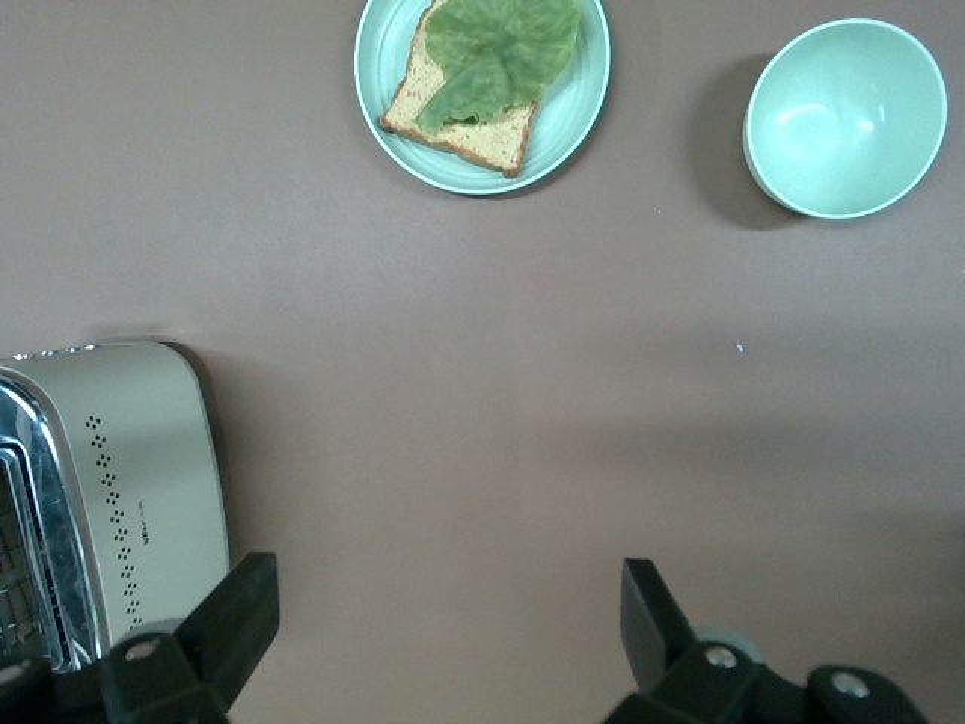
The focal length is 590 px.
### I want to know the distance between the gripper fingertips and the toaster at (134,481).
About 349 mm

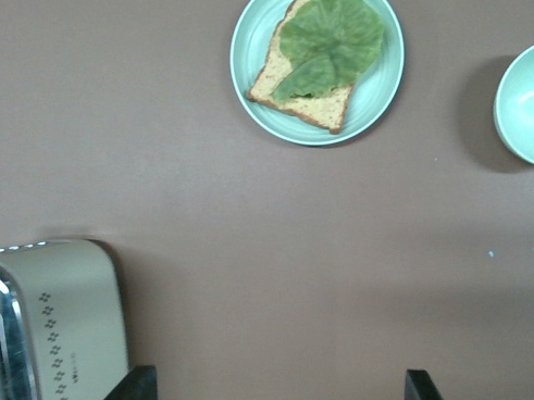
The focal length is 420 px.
### I want to know the distance between the gripper fingertips and the toaster at (33,332).
About 329 mm

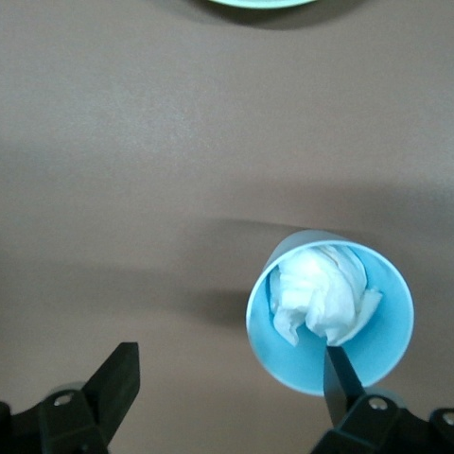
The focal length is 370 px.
### I want to know the distance between the gripper fingertips and the paler blue cup at (382,329).
About 83 mm

